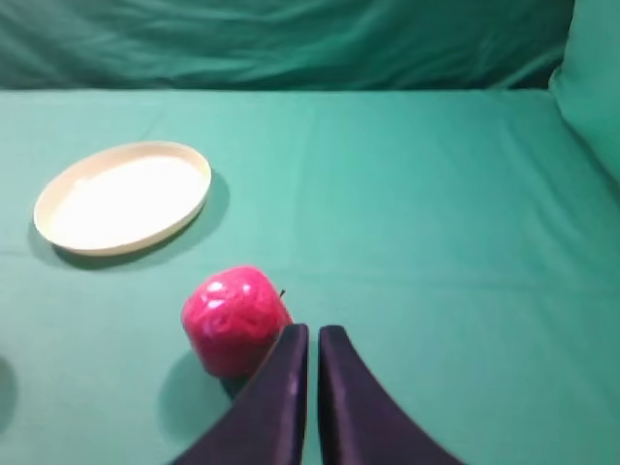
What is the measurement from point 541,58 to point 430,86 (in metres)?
0.147

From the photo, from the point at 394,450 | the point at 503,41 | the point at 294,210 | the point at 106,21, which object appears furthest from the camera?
the point at 106,21

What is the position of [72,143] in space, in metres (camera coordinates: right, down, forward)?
(-0.319, -0.109, 0.650)

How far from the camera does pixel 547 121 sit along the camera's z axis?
1.919 ft

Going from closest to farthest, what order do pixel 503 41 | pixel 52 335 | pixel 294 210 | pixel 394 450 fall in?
1. pixel 394 450
2. pixel 52 335
3. pixel 294 210
4. pixel 503 41

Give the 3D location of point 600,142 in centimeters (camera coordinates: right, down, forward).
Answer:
(30.9, -8.7, 51.2)

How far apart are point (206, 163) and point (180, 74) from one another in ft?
0.918

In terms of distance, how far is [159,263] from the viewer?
0.460 meters

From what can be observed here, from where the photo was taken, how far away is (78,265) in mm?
467

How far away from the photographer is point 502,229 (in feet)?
1.490

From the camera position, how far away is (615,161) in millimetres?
486

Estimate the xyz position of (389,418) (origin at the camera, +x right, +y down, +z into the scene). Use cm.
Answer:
(1.3, 3.1, 7.8)

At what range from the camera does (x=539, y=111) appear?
0.604m

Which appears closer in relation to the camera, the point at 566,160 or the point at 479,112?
the point at 566,160

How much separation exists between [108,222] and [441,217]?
0.345m

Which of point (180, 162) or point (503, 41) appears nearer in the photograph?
point (180, 162)

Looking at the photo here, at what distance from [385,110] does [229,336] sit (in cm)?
42.7

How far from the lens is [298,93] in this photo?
0.700m

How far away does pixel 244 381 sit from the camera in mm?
359

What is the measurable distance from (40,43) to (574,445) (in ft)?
2.827

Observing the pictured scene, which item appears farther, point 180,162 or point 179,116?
point 179,116

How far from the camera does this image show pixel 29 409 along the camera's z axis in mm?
358

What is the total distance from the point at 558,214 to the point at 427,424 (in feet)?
0.838
